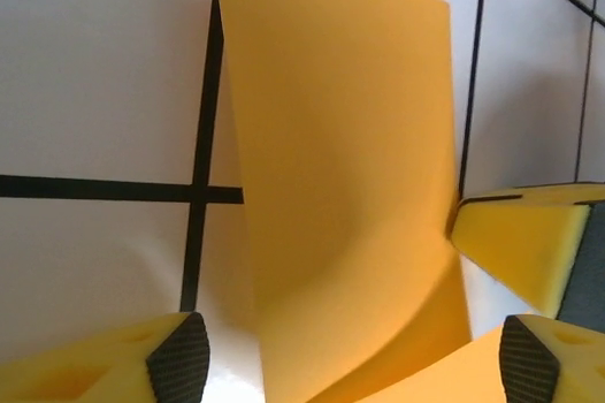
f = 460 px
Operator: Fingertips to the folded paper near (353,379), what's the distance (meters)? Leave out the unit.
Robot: 0.051
